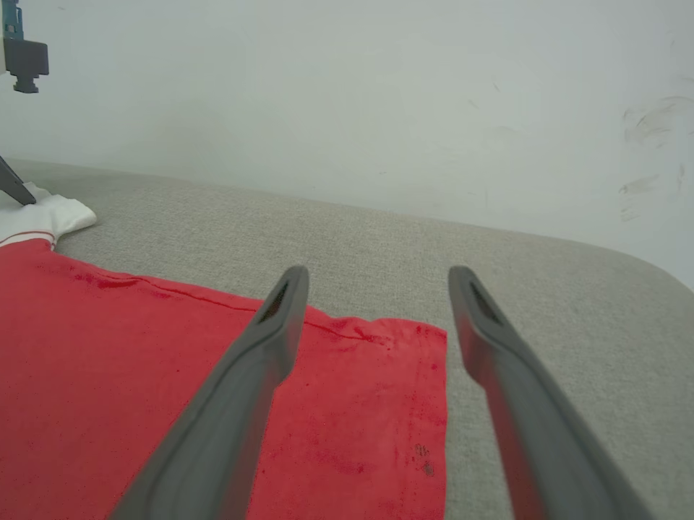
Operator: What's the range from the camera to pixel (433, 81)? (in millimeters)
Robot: 450 millimetres
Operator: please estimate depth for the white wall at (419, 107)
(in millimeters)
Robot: 471 millimetres
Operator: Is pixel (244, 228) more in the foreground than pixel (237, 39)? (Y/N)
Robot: Y
